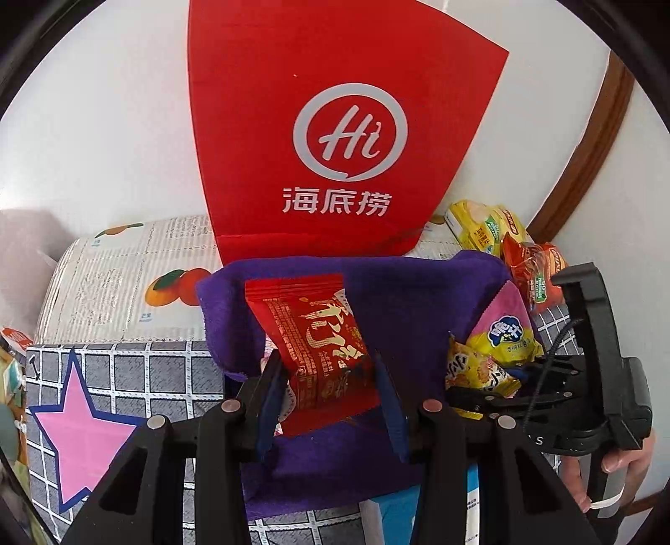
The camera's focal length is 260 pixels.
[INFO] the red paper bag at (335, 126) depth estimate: 6 inches.
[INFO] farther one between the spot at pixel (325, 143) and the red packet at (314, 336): The spot at pixel (325, 143).
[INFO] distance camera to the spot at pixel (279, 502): 5 inches.
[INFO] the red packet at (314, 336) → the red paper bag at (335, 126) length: 5 inches.
